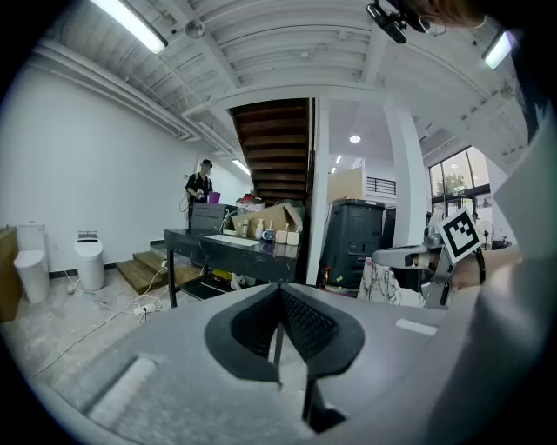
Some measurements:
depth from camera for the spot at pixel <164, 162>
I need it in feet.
6.3

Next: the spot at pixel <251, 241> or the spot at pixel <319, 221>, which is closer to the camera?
spot at pixel <251, 241>

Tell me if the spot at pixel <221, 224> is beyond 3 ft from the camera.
Yes.

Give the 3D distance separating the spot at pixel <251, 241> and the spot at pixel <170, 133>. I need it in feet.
9.2

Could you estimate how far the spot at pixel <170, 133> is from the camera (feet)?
6.0

